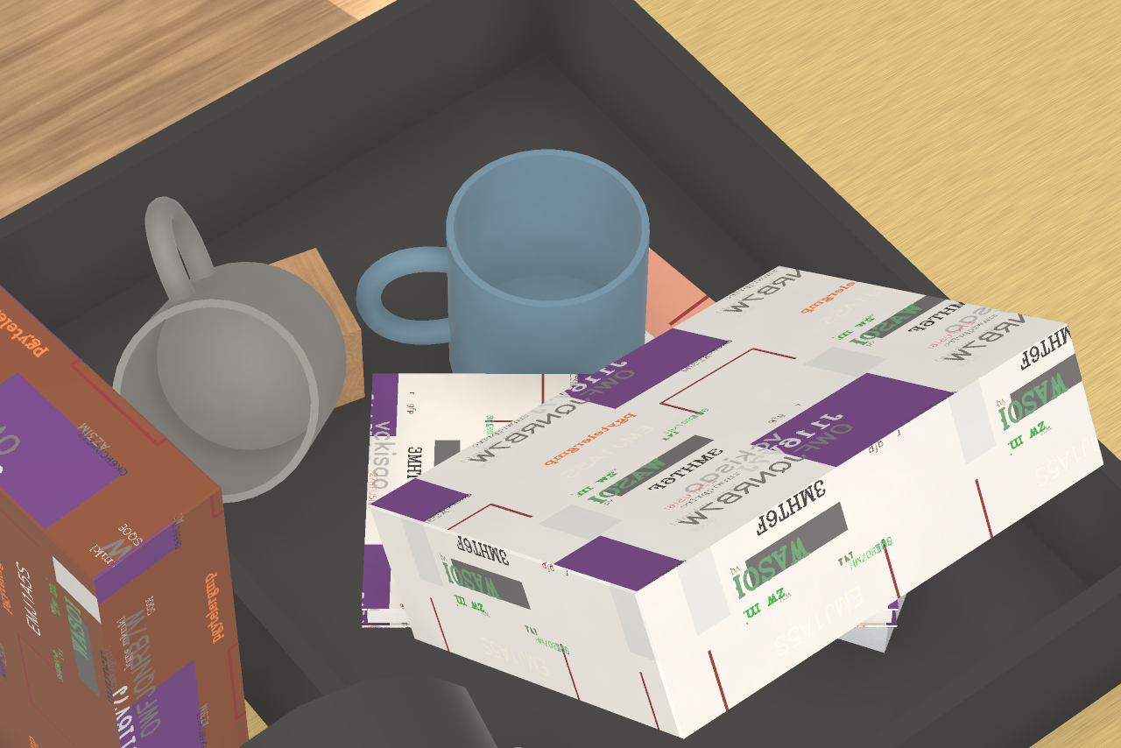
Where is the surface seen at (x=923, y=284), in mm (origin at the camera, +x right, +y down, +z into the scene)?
(142, -35, 1461)

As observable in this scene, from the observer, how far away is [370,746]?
905mm

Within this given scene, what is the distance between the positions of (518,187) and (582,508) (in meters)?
0.246

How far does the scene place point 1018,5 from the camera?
65.06 inches

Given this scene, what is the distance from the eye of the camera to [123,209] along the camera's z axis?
150.9 centimetres

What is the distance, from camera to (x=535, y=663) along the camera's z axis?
1.297 metres

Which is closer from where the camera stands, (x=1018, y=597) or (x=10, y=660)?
(x=10, y=660)

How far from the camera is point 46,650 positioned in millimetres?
1290

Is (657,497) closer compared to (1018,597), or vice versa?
(657,497)

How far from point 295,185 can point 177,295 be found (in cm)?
19.5

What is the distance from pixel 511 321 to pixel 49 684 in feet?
0.821

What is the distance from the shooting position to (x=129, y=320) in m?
1.538

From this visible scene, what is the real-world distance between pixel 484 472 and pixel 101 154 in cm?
109.0

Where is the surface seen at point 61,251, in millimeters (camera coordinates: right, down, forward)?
(-201, -49, 1502)

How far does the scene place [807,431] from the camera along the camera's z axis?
4.241 ft

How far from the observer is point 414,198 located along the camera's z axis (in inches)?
62.16

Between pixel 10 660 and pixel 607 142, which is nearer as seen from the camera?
pixel 10 660

